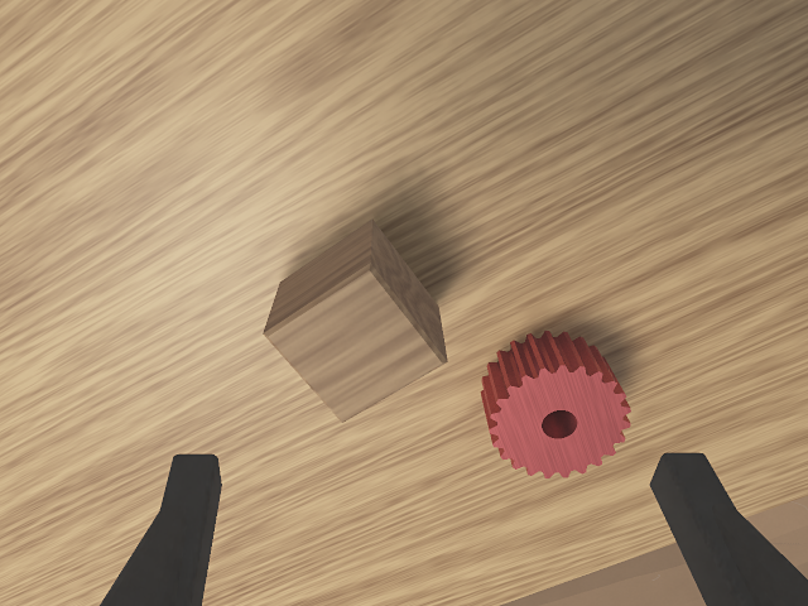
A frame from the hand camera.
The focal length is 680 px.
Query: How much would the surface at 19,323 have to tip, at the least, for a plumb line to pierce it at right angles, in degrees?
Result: 0°
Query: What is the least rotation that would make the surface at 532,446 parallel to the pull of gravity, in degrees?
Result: 90°
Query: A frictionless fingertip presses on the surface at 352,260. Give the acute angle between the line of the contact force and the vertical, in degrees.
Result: 90°
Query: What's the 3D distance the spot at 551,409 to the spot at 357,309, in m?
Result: 0.064 metres
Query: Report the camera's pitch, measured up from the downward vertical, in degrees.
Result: 26°
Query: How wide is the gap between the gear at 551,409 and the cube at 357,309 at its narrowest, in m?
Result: 0.023 metres
